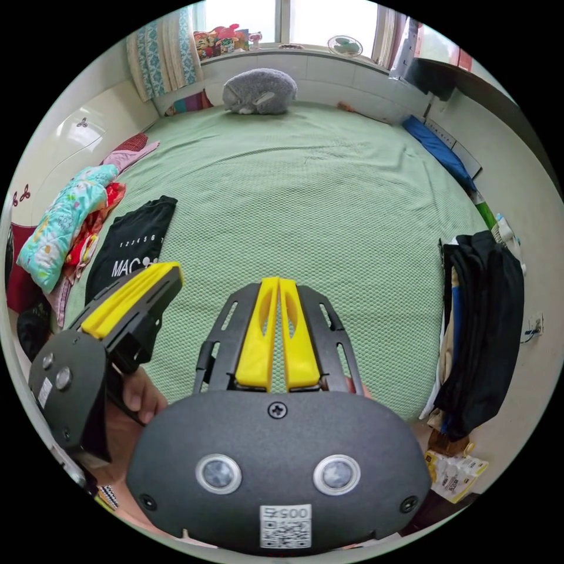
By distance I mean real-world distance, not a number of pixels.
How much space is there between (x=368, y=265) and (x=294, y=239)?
0.152m

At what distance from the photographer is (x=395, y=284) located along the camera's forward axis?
0.909 ft

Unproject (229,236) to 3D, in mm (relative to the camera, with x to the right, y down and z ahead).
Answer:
(-111, -102, 318)

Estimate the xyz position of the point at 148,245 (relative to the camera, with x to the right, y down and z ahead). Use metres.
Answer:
(-0.290, -0.086, 0.276)

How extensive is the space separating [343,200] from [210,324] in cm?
39.4

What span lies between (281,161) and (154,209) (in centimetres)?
36.3

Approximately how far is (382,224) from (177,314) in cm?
47.1

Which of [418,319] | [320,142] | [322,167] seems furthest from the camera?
[320,142]

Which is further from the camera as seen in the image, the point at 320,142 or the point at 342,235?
the point at 320,142

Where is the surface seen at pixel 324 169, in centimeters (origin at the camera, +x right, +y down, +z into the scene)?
(11.4, -32.4, 38.3)

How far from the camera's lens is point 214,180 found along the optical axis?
1.213 ft

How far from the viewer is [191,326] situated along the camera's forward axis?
10.50 inches

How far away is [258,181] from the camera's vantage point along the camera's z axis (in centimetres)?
36.3

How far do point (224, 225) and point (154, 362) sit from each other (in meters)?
0.318

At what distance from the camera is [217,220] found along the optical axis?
327mm

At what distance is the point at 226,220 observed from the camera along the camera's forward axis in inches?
12.86

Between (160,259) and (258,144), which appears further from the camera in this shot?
(258,144)

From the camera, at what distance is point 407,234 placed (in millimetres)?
313

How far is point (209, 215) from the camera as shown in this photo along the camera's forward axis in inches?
12.99

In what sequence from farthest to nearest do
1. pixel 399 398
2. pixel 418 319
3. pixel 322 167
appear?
pixel 322 167
pixel 418 319
pixel 399 398

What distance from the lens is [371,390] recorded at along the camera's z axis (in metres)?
0.224

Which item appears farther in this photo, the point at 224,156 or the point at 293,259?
the point at 224,156

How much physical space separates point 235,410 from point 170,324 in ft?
0.986
